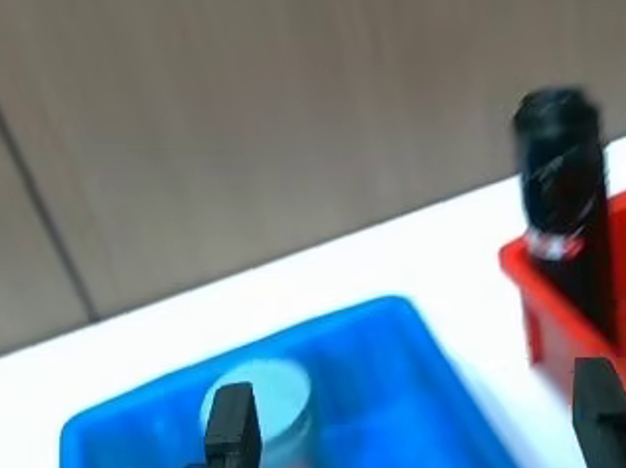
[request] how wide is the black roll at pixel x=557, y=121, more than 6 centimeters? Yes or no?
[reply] No
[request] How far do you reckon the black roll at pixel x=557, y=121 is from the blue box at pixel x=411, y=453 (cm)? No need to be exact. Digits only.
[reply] 18
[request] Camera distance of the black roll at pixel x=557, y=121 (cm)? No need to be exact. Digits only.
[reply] 35
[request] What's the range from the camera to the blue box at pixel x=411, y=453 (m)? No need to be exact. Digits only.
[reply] 0.39
